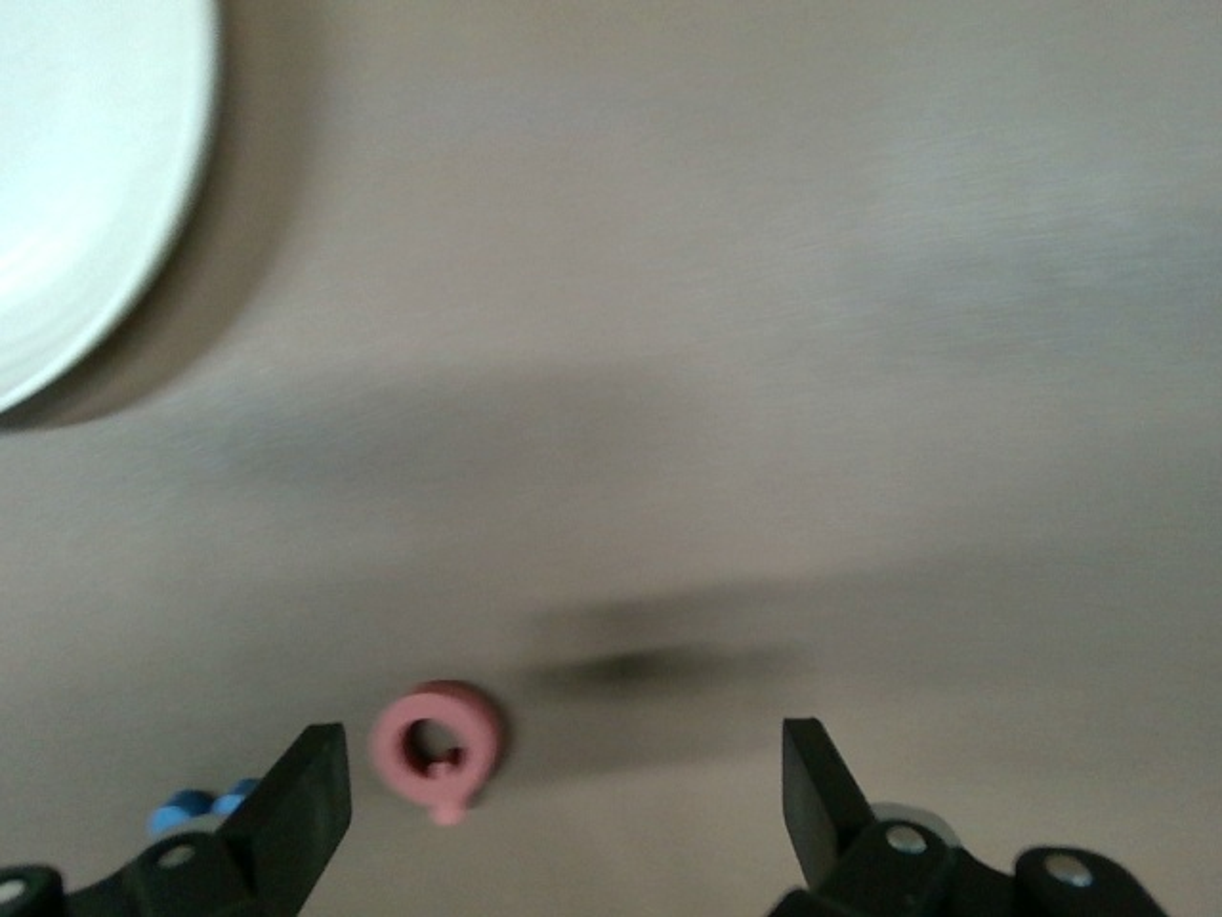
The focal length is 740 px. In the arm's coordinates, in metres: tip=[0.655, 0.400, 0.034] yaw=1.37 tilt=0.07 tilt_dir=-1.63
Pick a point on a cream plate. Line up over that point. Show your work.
Cream plate: at (107, 81)
Going straight down, the gripper lands at: (584, 663)
Offset right in the picture ~ -0.111 m
Offset up in the picture ~ 0.150 m
Picture right, in the arm's axes = (cos(yaw), sin(yaw)) = (cos(1.37), sin(1.37)) = (0.199, 0.980)
Picture up, in the arm's axes = (-sin(yaw), cos(yaw)) = (-0.980, 0.199)
Move = offset right * picture right + offset up * picture up = -0.111 * (0.199, 0.980) + 0.150 * (-0.980, 0.199) = (-0.169, -0.079) m
Goal = tip + move = (0.655, 0.400) + (-0.169, -0.079) = (0.486, 0.321) m
Distance to move = sqrt((-0.169)**2 + (-0.079)**2) = 0.187 m
Already lined up (within 0.02 m)? 0.187 >= 0.02, so no
